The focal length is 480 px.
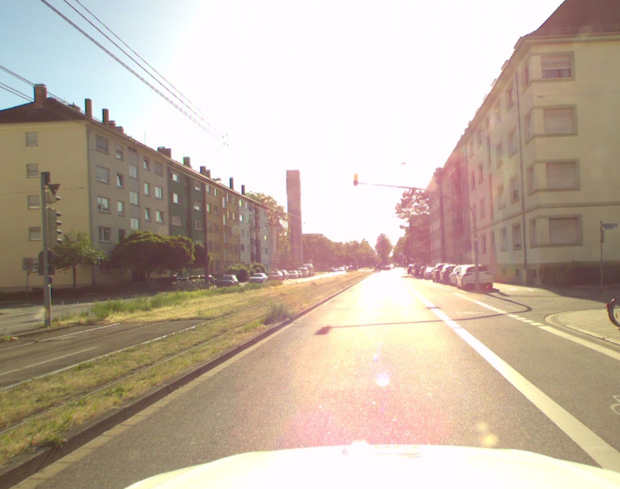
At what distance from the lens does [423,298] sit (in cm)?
2115

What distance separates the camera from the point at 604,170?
83.5 feet

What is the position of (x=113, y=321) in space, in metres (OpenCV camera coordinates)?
(-6.03, 2.43, 16.12)

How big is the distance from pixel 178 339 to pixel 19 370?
3.11 metres

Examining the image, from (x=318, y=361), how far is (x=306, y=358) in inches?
12.5

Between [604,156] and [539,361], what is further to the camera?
[604,156]

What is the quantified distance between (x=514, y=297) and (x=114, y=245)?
40975 mm

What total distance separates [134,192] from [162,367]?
50.3 metres

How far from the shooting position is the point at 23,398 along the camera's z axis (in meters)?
6.47

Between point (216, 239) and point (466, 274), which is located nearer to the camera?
point (466, 274)

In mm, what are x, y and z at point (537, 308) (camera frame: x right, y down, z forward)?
(7348, 2052, 14630)

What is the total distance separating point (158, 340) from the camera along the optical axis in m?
11.2

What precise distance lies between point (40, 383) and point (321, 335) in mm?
5283

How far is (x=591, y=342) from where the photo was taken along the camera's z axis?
321 inches

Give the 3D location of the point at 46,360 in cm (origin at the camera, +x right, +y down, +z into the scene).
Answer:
(-471, 211, 951)

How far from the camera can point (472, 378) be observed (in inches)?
244

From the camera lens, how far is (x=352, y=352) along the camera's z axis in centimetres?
843

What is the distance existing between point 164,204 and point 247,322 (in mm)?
50282

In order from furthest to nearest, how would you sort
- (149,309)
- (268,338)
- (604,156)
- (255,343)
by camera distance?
(604,156)
(149,309)
(268,338)
(255,343)

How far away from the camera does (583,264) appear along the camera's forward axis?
21.7 metres

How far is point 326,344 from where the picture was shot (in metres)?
9.44

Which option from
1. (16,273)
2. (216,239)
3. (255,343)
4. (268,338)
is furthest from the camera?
(216,239)

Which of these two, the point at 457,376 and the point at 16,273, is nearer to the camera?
the point at 457,376
